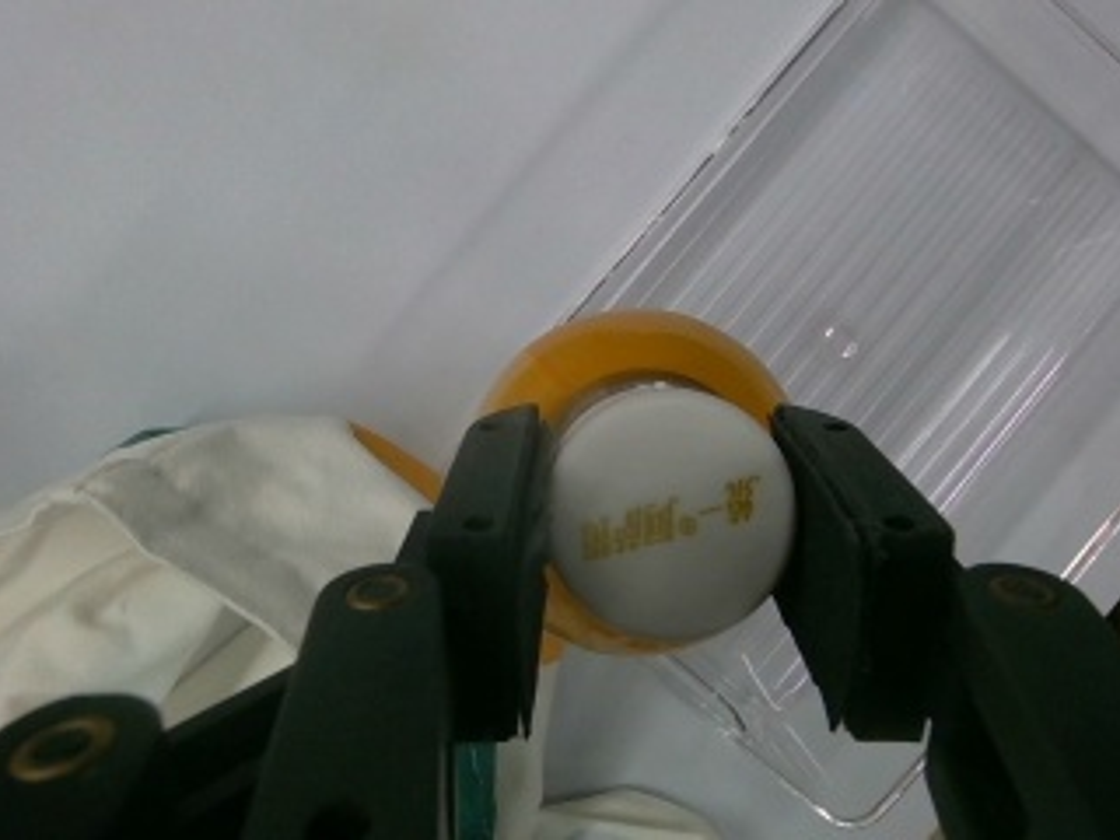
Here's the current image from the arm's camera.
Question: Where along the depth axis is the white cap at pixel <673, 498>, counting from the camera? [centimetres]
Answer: 9.0

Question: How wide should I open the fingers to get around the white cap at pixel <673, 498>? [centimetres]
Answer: 2.8

